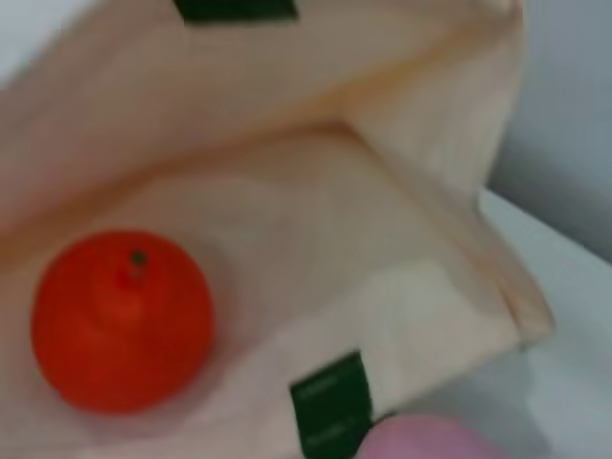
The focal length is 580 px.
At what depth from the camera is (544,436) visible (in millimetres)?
276

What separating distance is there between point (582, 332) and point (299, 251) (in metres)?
0.155

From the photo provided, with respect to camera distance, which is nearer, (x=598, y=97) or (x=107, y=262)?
(x=107, y=262)

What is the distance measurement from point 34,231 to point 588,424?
297mm

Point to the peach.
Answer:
(432, 444)

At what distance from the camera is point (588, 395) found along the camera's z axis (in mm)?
287

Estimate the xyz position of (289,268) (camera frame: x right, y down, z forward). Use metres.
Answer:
(-0.009, 0.021, 0.305)

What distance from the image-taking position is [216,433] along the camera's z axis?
0.277 m

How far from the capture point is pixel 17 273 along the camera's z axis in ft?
1.023

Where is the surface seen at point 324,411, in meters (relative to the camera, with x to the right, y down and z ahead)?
(0.008, 0.075, 0.240)

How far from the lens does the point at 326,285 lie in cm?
28.8

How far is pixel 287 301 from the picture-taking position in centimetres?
29.5

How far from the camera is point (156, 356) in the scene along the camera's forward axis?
24.5 cm

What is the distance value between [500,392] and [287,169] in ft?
0.531

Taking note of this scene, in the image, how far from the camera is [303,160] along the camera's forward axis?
0.329m

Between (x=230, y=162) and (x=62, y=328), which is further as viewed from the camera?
(x=230, y=162)

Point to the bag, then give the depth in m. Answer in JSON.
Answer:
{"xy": [384, 248], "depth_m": 0.284}

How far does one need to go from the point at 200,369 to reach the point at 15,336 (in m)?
0.098
